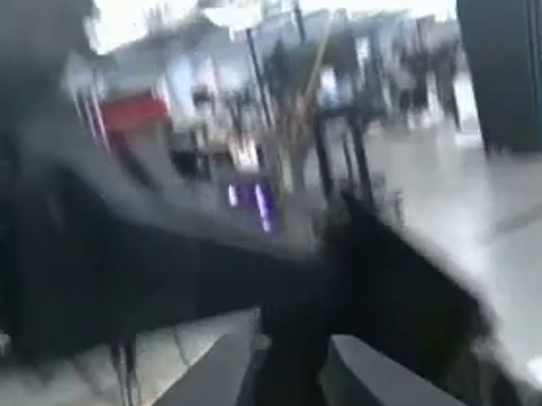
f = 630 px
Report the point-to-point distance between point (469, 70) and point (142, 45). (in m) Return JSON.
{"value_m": 2.58}

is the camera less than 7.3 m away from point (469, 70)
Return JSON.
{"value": true}

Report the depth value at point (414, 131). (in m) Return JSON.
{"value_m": 5.01}

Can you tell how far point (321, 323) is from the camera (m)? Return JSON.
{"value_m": 0.16}

